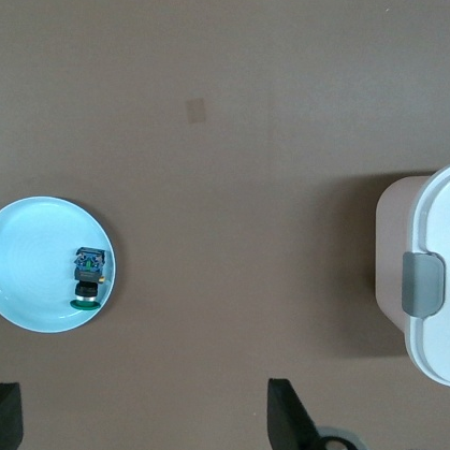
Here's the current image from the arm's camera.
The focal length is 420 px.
Q1. what correction lines the end effector up with the light blue plate seen at (x=30, y=242)? horizontal and vertical
Report lengths in cm.
A1. left by 18.1 centimeters, then up by 1.2 centimeters

Q2. Would the gripper still be short of the light blue plate seen at (x=30, y=242) after advancing 100 centimeters in the direction it points? (Y/N)
A2. N

